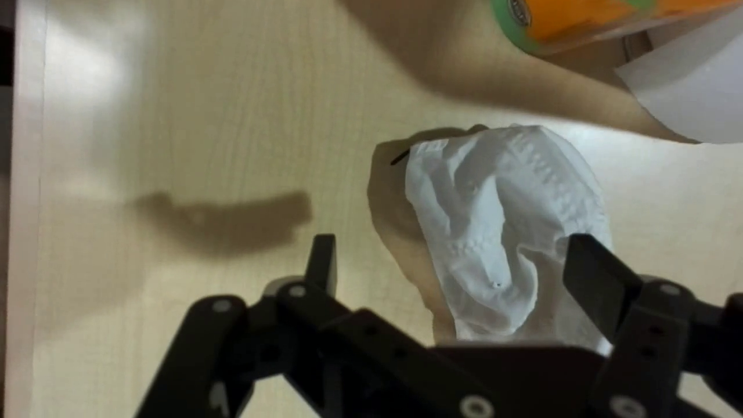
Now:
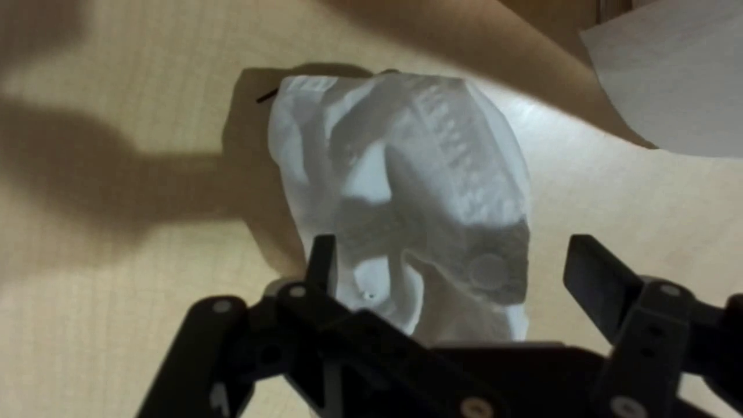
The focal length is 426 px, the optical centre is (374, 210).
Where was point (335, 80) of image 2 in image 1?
[447, 141]
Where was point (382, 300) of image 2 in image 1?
[506, 287]
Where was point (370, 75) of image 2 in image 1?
[467, 133]
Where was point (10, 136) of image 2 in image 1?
[236, 215]
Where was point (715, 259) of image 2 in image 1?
out of view
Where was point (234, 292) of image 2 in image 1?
[386, 305]
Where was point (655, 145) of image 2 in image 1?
[698, 141]
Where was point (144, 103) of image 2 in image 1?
[315, 179]
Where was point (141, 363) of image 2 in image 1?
hidden
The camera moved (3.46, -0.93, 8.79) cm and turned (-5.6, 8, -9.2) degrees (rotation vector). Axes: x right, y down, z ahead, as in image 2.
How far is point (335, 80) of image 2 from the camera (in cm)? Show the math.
Match in image 1: (447, 141)
Lens distortion: small
With the camera's turn undone = (447, 141) rotated by (5.6, -8, 9.2) degrees = (401, 107)
Shift in x = 401 − 335 = 66 px
Pixels from centre = 401 − 374 = 27 px
Depth = (focal length × move right − pixels from centre × move ahead) ÷ shift = (426 × 3.46 − 27 × 8.79) ÷ 66 = (1473.96 − 237.33) ÷ 66 = 1236.63 ÷ 66 = 18.7 cm
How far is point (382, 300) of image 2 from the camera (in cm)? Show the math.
Match in image 1: (506, 287)
Lens distortion: small
With the camera's turn undone = (506, 287) rotated by (5.6, -8, 9.2) degrees = (432, 258)
Shift in x = 432 − 382 = 50 px
Pixels from centre = 432 − 374 = 58 px
Depth = (focal length × move right − pixels from centre × move ahead) ÷ shift = (426 × 3.46 − 58 × 8.79) ÷ 50 = (1473.96 − 509.82) ÷ 50 = 964.14 ÷ 50 = 19.3 cm
